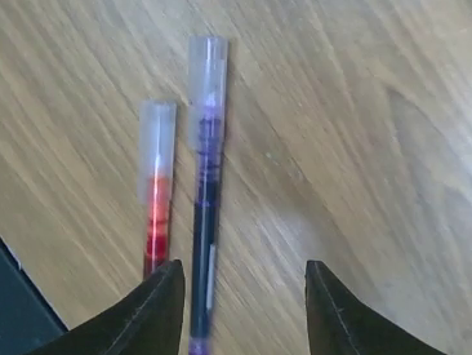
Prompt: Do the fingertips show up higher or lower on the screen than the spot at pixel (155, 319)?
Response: higher

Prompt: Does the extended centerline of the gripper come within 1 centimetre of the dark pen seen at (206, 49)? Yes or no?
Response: no

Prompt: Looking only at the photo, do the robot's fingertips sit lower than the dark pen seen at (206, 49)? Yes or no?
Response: yes

